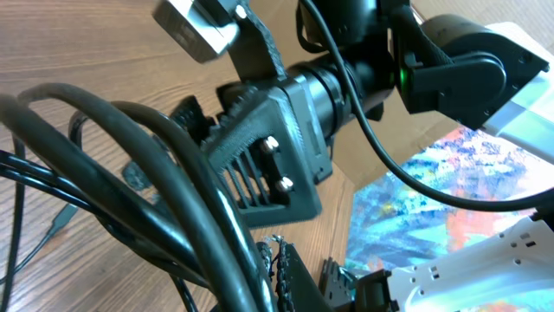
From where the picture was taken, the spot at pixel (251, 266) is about 6.3 centimeters away.
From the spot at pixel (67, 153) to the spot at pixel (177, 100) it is 55.3 centimeters.
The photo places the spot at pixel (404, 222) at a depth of 96.0 centimeters.
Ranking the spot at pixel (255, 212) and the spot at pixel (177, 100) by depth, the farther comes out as the spot at pixel (177, 100).
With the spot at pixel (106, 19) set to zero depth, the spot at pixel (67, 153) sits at -51.0 centimeters.
